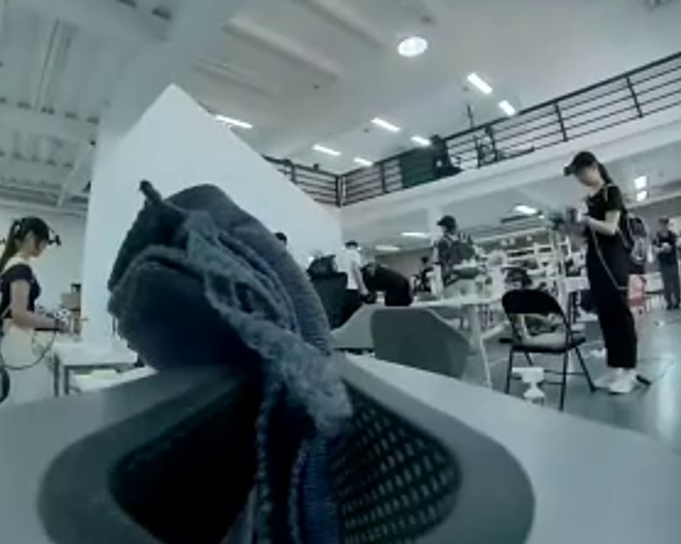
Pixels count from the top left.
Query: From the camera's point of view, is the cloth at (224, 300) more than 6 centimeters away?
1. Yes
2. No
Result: 1.
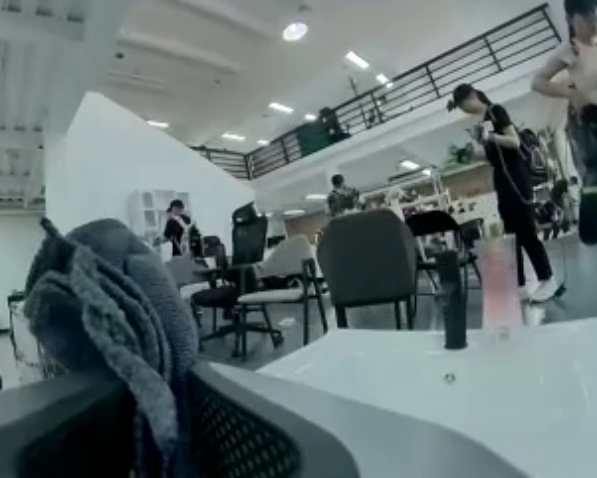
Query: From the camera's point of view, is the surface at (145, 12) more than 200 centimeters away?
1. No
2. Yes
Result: 2.
